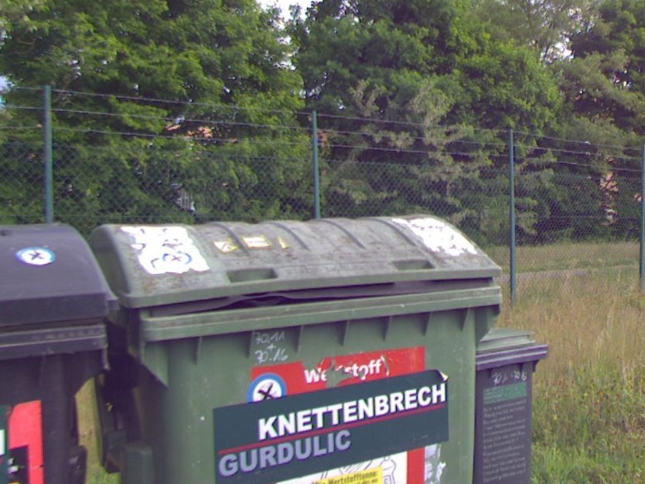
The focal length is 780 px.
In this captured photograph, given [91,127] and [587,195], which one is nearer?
[91,127]

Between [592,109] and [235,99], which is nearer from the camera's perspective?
[235,99]

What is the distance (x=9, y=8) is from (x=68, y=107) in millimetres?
2499

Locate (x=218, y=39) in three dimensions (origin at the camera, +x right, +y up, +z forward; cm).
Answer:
(-270, 524, 2123)

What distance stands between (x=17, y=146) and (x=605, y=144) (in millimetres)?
23015

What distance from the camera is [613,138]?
27191mm

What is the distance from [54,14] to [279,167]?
22.4 feet

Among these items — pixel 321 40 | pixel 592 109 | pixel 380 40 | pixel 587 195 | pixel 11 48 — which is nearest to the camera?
pixel 11 48

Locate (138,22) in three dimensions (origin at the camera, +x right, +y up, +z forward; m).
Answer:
(-4.37, 5.12, 19.37)

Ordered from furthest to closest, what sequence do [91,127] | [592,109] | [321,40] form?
[592,109]
[321,40]
[91,127]

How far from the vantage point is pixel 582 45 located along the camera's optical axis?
30538mm

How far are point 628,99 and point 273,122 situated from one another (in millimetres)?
14313

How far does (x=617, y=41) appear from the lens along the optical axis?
29.3 metres

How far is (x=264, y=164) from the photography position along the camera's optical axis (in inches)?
809

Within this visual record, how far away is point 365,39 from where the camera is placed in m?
25.1

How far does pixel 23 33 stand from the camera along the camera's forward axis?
20.6 meters

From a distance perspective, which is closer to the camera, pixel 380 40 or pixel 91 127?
pixel 91 127

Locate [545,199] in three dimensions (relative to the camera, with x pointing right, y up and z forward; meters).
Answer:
(8.05, 1.48, 27.18)

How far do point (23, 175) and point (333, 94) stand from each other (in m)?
9.10

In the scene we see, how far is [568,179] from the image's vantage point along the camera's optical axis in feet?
93.3

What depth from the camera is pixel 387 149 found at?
2561 cm

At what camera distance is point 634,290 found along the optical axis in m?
12.4

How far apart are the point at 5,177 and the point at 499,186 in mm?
14849
